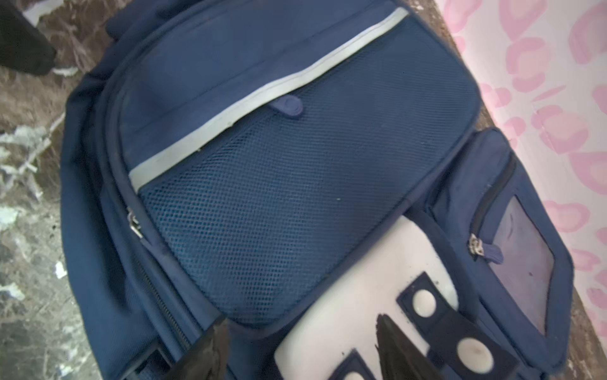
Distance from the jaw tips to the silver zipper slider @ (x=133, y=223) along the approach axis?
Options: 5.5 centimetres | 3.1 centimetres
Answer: 3.1 centimetres
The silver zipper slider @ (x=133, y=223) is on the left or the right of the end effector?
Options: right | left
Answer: left
